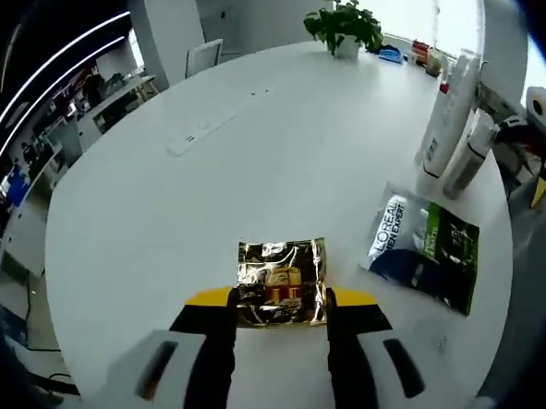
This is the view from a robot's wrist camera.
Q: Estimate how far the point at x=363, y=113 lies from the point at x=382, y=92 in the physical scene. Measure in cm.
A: 17.2
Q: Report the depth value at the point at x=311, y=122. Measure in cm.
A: 31.6
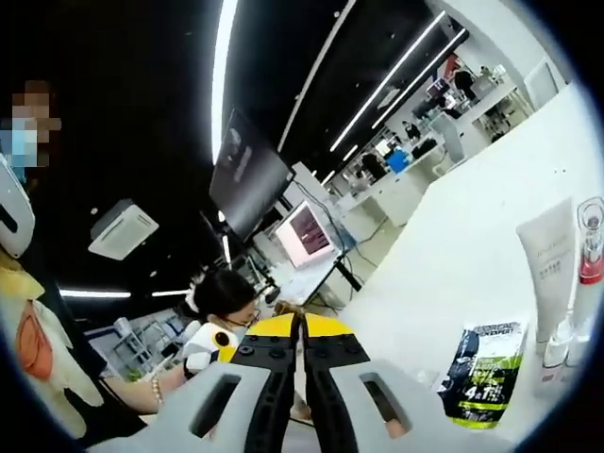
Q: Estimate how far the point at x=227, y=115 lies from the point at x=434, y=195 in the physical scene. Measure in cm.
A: 257.1
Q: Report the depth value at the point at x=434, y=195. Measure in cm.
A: 79.8
